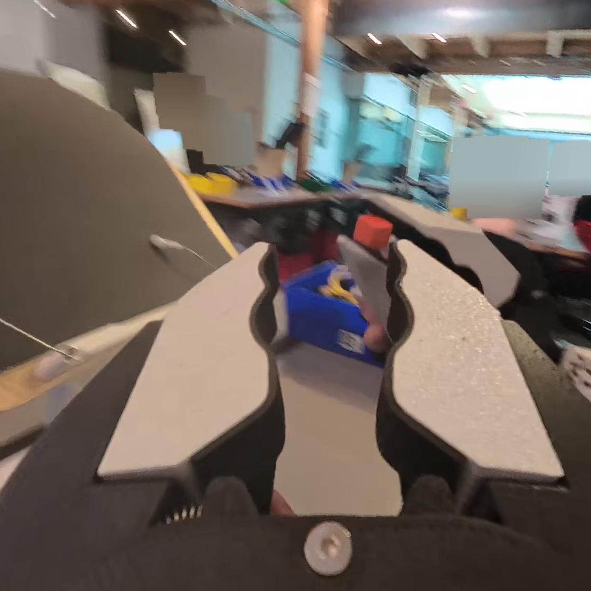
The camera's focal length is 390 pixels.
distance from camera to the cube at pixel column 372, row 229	14.3 centimetres.
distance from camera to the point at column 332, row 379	61.3 centimetres.
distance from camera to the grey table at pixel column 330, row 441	48.2 centimetres.
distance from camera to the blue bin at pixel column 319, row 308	67.4 centimetres.
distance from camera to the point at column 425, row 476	6.6 centimetres.
